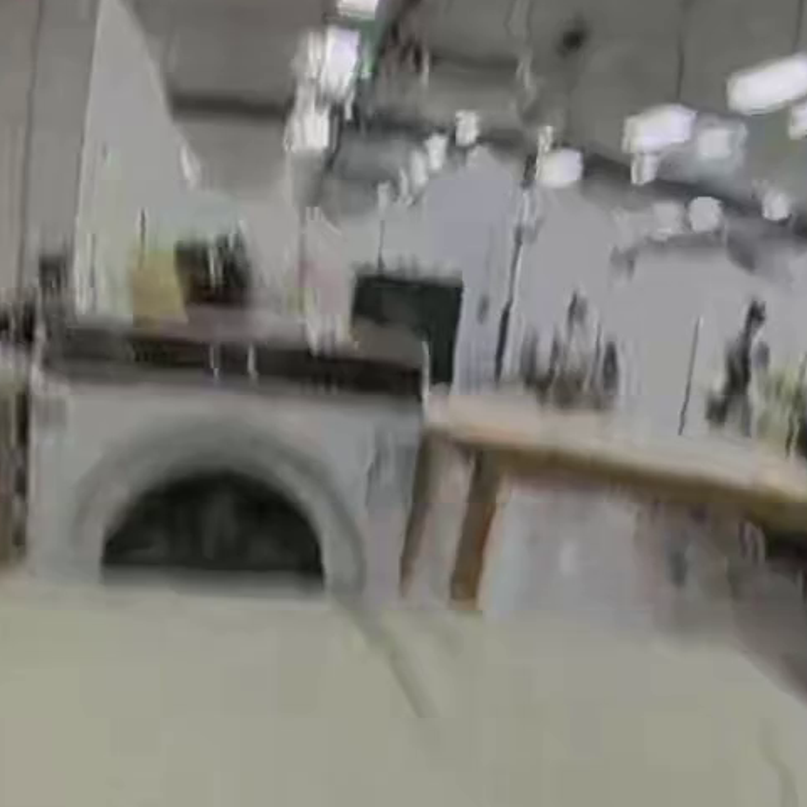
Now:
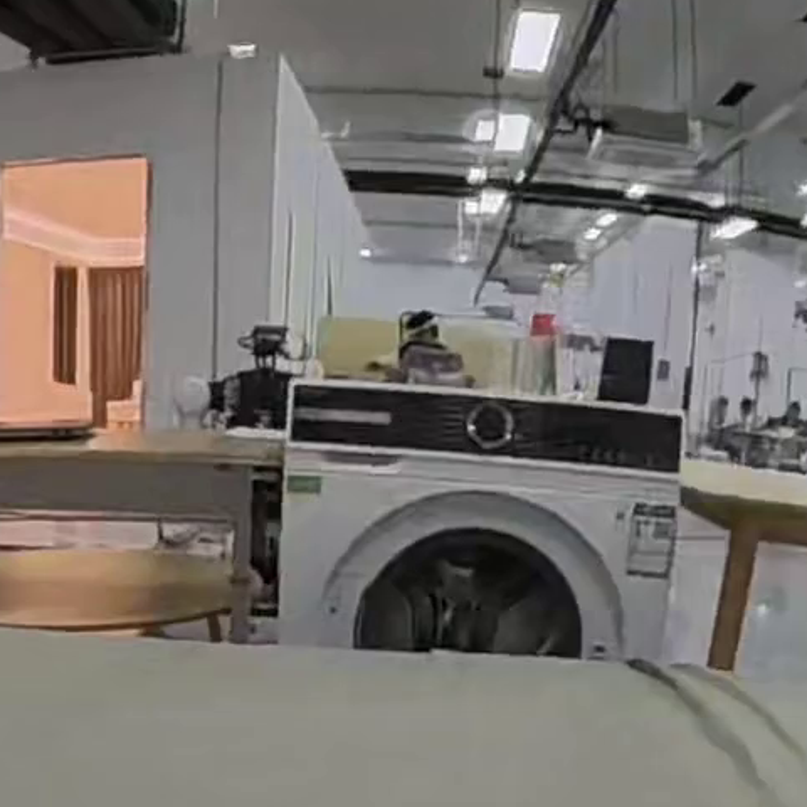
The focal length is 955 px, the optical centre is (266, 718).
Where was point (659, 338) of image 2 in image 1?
[475, 276]
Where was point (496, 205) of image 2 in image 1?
[322, 137]
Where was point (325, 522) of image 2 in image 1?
[73, 457]
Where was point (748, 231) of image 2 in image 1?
[575, 174]
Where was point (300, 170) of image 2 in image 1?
[116, 93]
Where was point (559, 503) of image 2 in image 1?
[301, 441]
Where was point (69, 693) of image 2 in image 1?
out of view
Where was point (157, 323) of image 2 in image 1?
out of view
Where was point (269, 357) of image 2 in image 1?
[45, 288]
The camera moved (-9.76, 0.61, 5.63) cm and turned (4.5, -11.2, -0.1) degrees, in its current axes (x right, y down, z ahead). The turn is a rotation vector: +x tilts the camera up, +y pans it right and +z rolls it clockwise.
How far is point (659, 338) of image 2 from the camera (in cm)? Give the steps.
Match in image 1: (475, 276)
Lens distortion: too large to triangulate
Estimated depth ≈ 722.6 cm
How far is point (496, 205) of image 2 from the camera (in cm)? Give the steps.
Match in image 1: (322, 137)
Lens distortion: too large to triangulate
Estimated depth ≈ 742.1 cm
